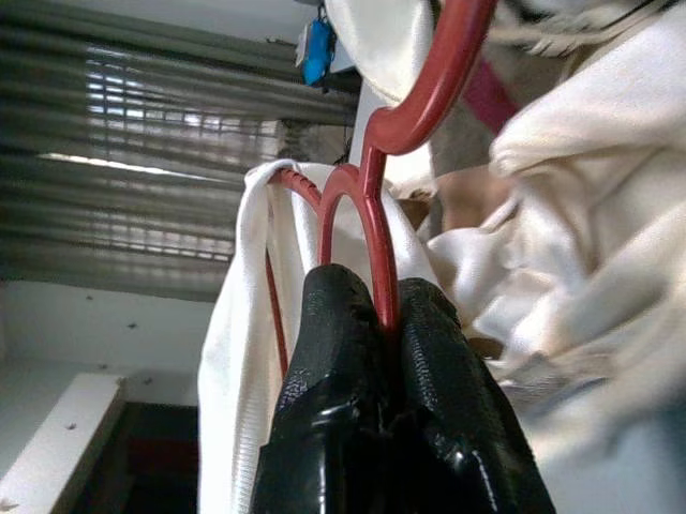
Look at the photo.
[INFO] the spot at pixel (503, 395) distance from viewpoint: 6.5 centimeters.
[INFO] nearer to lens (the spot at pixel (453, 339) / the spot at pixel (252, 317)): The spot at pixel (453, 339).
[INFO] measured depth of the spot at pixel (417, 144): 6.8 centimeters.
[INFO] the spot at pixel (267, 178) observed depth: 17.8 centimeters.
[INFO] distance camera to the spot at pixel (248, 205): 17.9 centimeters.
